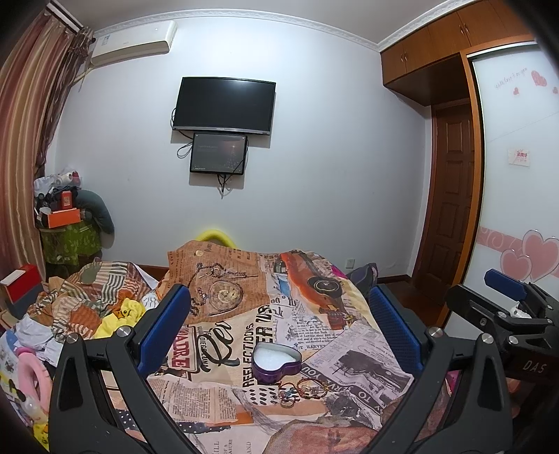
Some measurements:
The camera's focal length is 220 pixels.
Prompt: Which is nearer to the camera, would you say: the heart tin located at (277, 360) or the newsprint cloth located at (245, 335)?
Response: The heart tin is the nearer one.

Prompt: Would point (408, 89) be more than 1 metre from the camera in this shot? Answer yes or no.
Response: yes

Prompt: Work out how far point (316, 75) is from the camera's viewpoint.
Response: Somewhere near 1.48 metres.

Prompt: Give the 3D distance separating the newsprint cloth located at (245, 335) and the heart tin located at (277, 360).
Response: It comes to 0.12 metres.

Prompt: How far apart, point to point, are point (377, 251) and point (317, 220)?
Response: Just about 0.75 metres.

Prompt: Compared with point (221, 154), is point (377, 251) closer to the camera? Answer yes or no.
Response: no

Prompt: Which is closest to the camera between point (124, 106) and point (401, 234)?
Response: That's point (124, 106).

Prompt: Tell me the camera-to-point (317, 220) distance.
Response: It's 1.76 metres away.

